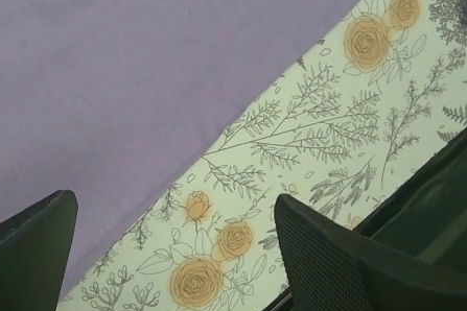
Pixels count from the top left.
For alignment with the lavender t-shirt seen at 48,44, the direction of travel is left.
Depth-wise, along the approach, the lavender t-shirt seen at 48,44 lies in front of the fingers by 0.12 m.
